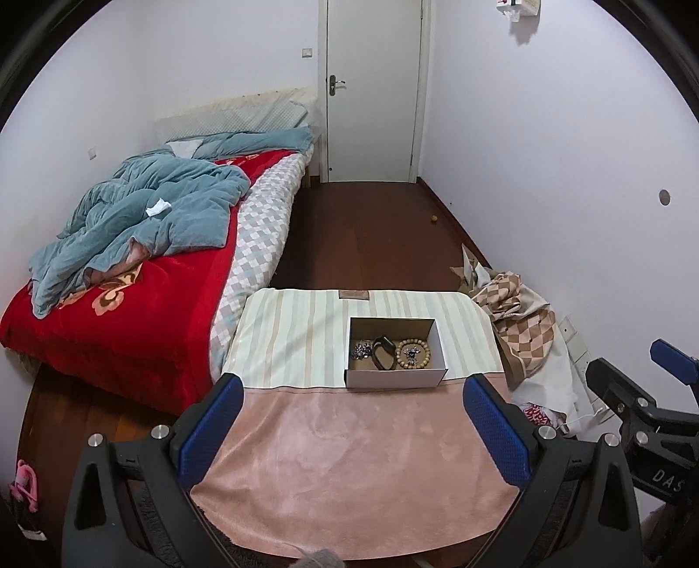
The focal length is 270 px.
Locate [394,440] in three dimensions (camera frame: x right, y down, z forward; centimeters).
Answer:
(7.3, 24.4, 40.5)

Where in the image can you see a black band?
(385, 353)

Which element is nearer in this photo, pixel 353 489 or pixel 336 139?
pixel 353 489

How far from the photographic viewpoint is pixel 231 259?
699 mm

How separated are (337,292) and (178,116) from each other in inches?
92.88

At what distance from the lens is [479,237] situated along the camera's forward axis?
4.823 feet

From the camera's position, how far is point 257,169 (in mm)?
1230

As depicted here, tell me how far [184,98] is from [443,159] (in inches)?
89.97

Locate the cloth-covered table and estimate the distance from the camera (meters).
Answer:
[350,459], 0.381 meters

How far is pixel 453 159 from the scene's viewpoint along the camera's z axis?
1631mm

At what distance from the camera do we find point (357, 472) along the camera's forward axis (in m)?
0.365

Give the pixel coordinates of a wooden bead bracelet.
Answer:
(413, 353)

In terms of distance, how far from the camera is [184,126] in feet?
5.425

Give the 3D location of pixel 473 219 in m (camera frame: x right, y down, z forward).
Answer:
(0.762, -0.479, 1.503)

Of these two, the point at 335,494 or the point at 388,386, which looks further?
the point at 388,386

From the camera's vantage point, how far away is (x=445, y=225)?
1.842 metres

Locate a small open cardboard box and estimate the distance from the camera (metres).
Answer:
(396,378), 0.447 metres

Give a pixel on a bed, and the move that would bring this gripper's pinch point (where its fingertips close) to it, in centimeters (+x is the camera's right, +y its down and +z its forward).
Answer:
(131, 306), offset (-57.0, -0.9, 39.2)

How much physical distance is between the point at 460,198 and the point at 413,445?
167.8 centimetres

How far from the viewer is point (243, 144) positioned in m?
1.579

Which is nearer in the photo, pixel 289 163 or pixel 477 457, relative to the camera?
pixel 477 457

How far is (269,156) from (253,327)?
1.313m
